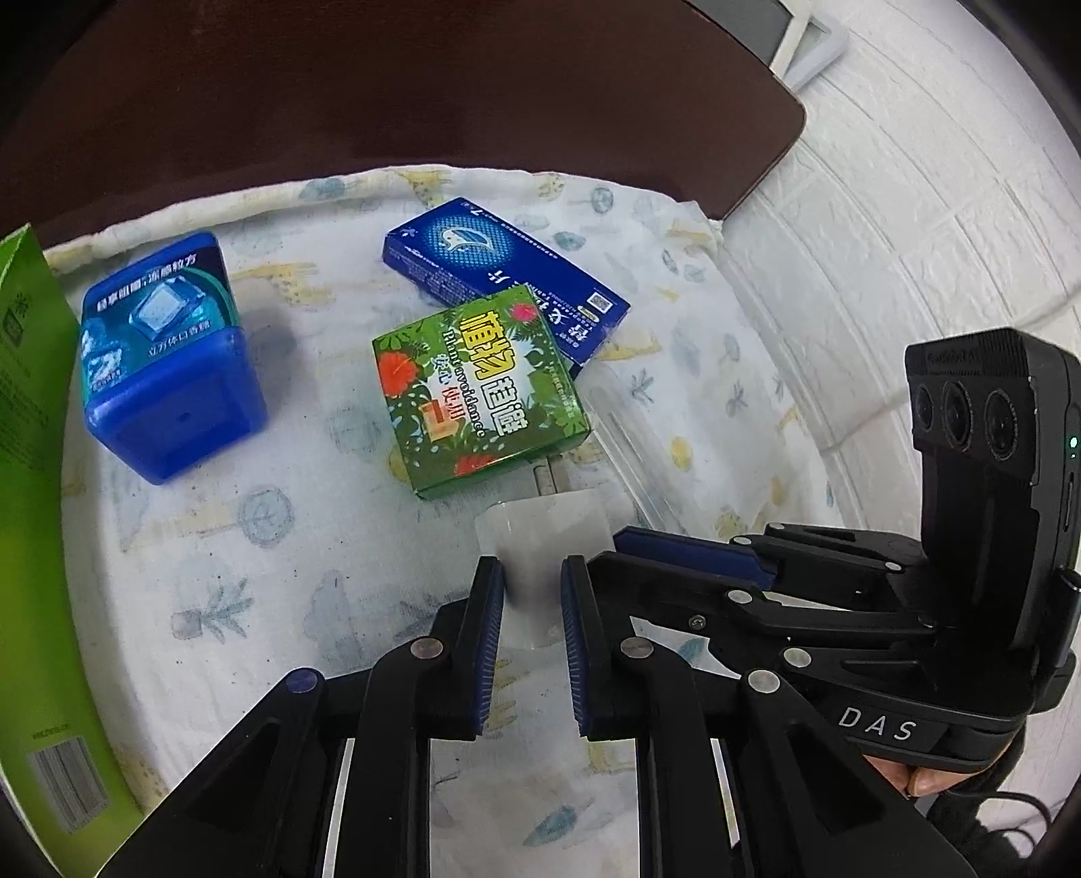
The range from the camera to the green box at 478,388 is 127 millimeters.
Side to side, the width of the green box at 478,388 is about 57 millimeters.
